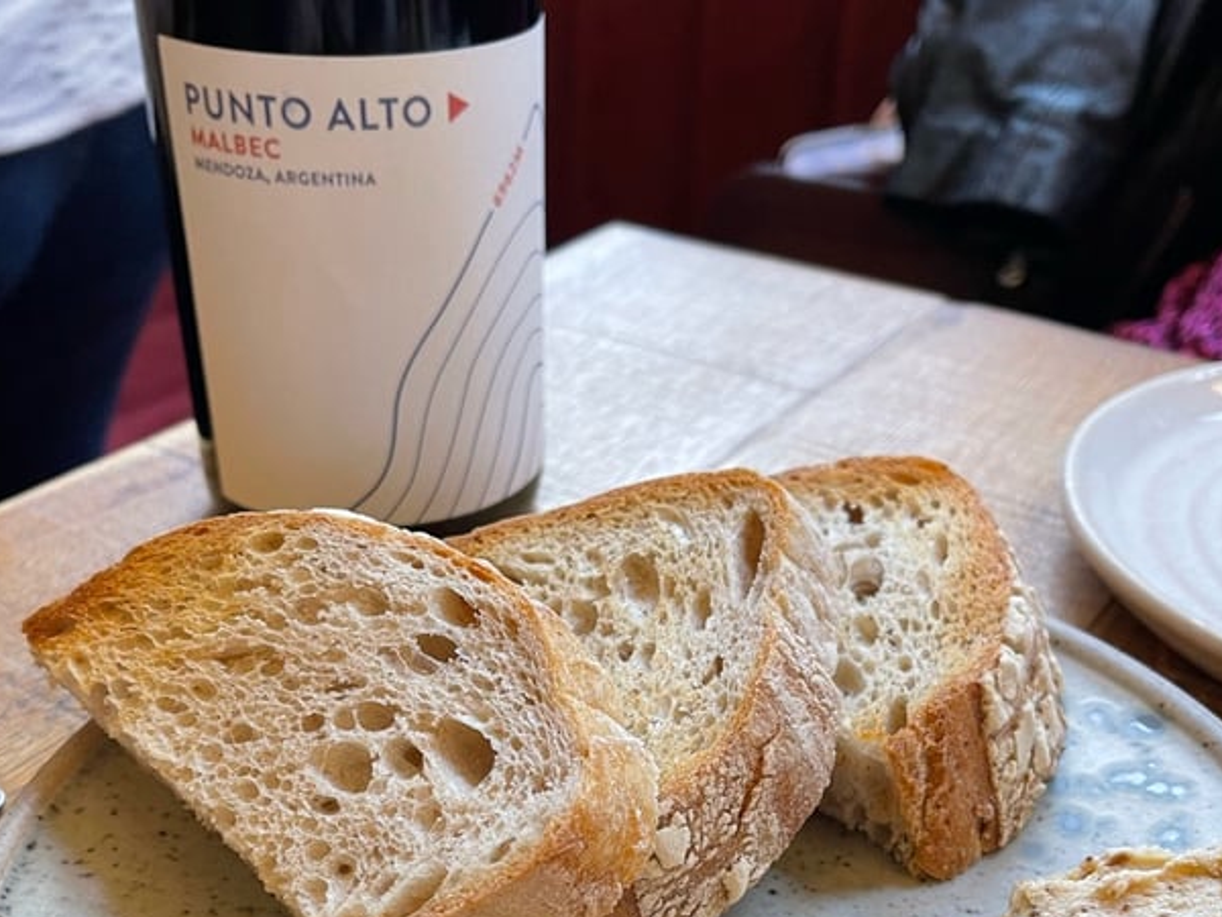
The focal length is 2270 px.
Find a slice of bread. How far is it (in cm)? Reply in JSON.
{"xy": [367, 738], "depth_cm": 39.8}
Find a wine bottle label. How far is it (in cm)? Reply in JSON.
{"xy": [365, 270], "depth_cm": 45.8}
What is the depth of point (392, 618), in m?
0.41
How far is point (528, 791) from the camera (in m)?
0.39
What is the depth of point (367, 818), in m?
0.39
